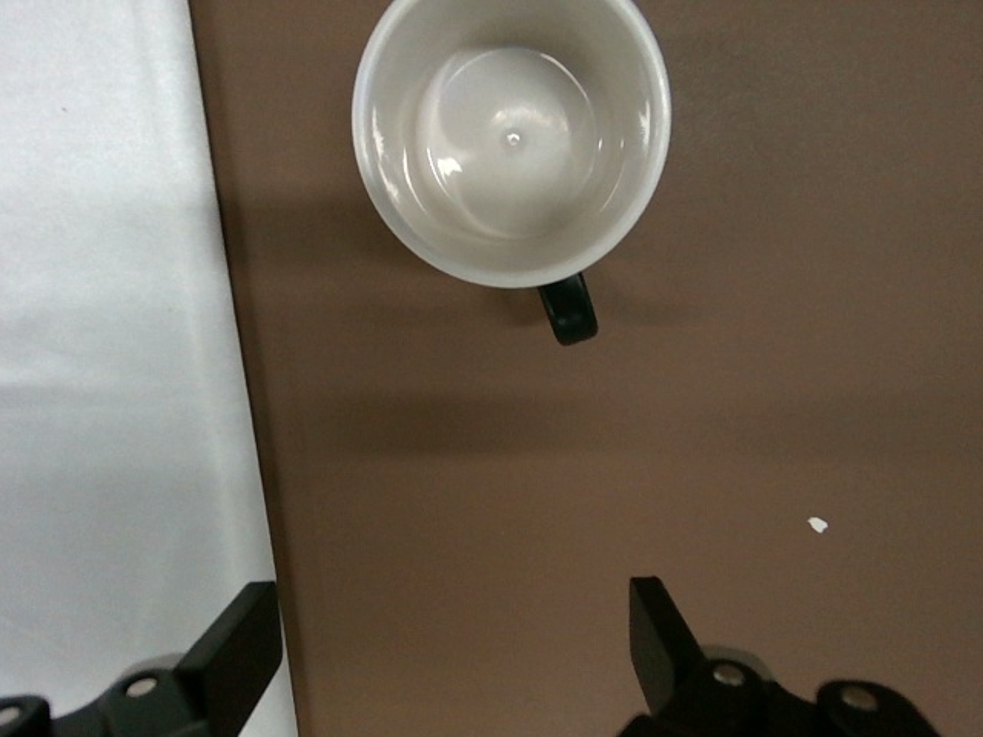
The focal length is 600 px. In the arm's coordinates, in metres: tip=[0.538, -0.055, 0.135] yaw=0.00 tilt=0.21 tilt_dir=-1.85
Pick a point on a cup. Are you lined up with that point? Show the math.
Cup: at (510, 118)
Where the gripper would land: (487, 403)
Offset right in the image: about 0.011 m
Offset up in the image: about 0.131 m
Image right, in the arm's axes = (cos(yaw), sin(yaw)) = (cos(0.00), sin(0.00)) = (1.000, 0.000)
Image up, in the arm's axes = (-sin(yaw), cos(yaw)) = (0.000, 1.000)
Move = offset right * image right + offset up * image up = 0.011 * (1.000, 0.000) + 0.131 * (0.000, 1.000) = (0.011, 0.131) m
Target = tip + move = (0.538, -0.055) + (0.011, 0.131) = (0.549, 0.076) m
Length of the move = sqrt(0.011^2 + 0.131^2) = 0.131 m
Lined up (within 0.02 m)? 0.131 >= 0.02, so no
